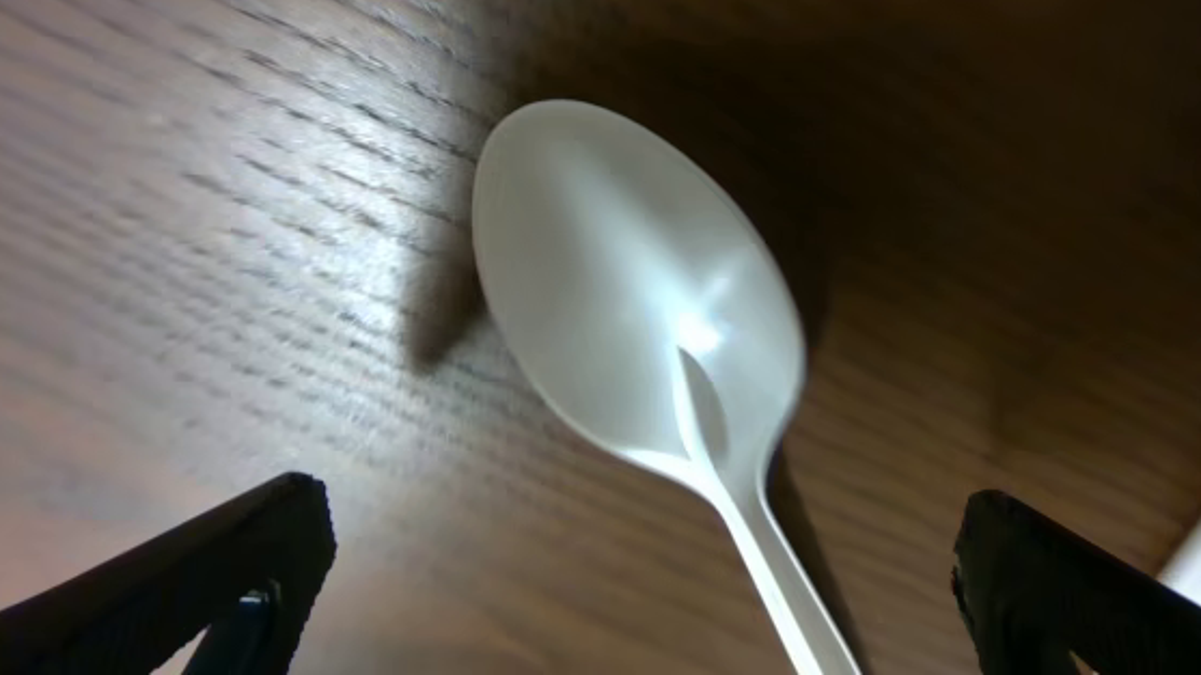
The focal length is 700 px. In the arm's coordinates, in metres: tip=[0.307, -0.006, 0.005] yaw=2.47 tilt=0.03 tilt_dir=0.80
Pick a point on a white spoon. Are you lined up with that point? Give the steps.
White spoon: pixel (632, 283)
Going straight down, the gripper lands at: (638, 459)
Offset right in the picture ≈ -0.002 m
Offset up in the picture ≈ 0.029 m
Picture right, in the arm's axes = (cos(yaw), sin(yaw)) = (cos(2.47), sin(2.47)) = (-0.783, 0.622)
Picture up, in the arm's axes = (-sin(yaw), cos(yaw)) = (-0.622, -0.783)
Move = offset right × picture right + offset up × picture up = -0.002 × (-0.783, 0.622) + 0.029 × (-0.622, -0.783) = (-0.016, -0.024) m
Goal = tip + move = (0.307, -0.006) + (-0.016, -0.024) = (0.291, -0.030) m
Length of the move = √((-0.016)² + (-0.024)²) = 0.029 m
Lined up (within 0.02 m)? 0.029 ≥ 0.02, so no
